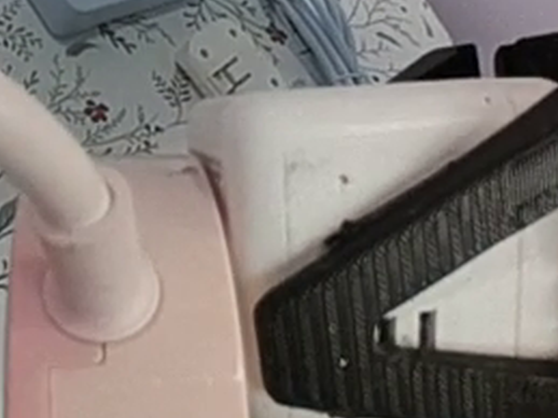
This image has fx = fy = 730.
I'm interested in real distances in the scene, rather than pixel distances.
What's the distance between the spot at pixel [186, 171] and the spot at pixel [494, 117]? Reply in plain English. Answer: Around 4 cm, point to point.
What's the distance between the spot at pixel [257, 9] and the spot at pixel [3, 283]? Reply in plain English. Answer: Around 29 cm, point to point.
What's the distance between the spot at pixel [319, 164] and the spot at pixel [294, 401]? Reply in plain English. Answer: Around 3 cm, point to point.
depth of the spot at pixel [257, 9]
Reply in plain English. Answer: 50 cm from the camera.
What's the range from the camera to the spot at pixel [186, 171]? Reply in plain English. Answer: I'd estimate 10 cm.
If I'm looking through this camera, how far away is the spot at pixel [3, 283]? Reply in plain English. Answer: About 29 cm from the camera.
